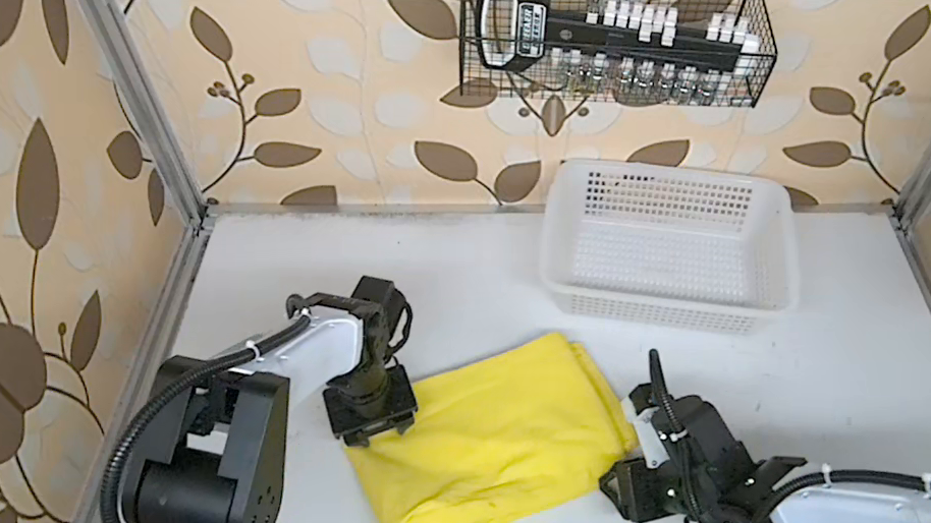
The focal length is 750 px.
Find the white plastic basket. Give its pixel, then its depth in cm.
(647, 242), 118.3 cm
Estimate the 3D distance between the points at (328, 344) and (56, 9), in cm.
62.3
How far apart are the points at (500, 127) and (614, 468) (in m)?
0.550
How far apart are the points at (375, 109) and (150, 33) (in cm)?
31.6
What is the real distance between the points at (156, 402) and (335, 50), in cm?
69.2
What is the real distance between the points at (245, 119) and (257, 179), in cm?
11.5
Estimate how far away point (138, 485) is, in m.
0.515
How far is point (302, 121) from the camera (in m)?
1.130
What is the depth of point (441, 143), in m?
1.179
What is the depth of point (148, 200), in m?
1.154
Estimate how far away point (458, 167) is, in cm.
120.4
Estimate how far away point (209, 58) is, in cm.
105.4
